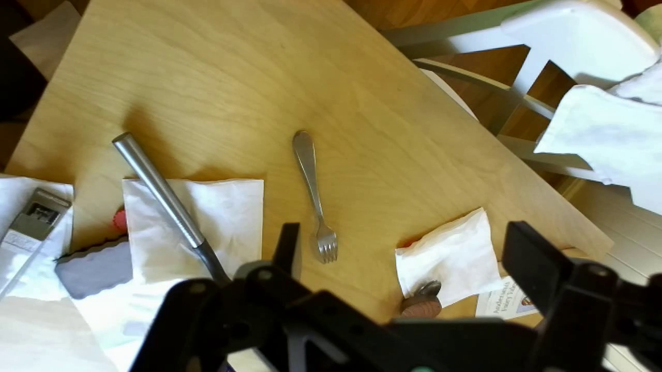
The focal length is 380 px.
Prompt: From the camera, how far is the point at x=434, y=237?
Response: about 59 cm

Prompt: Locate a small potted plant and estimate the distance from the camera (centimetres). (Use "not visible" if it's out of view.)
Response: not visible

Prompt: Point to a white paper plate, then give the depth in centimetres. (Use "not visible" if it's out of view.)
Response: not visible

